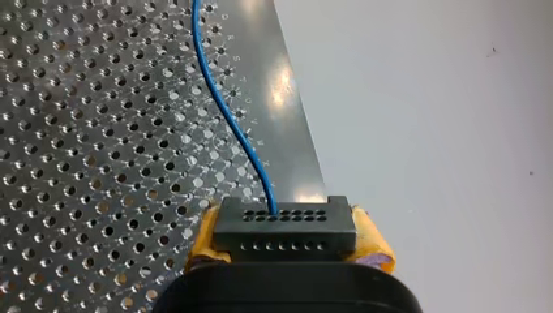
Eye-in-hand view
Pixel (222,170) — depth, in centimeters? Roughly is fine. Leave out the unit.
35
How far off is pixel (61,262) from pixel (185,42), in centimeters? Roughly is fine. Leave out the unit.
21
What's the z-distance of pixel (498,90) from the camera, in centimeters? Roughly is fine. Leave out the unit.
114
In this picture, how far from the camera is pixel (61,262), in centimeters? Roughly is fine. Leave out the unit.
31
Any idea how far pixel (25,68) is from pixel (273,107), in centimeters? Roughly is fine. Leave out the unit.
21
Pixel (222,170) to pixel (450,98), how far, in centimeters? Roughly is fine. Leave out the unit.
94
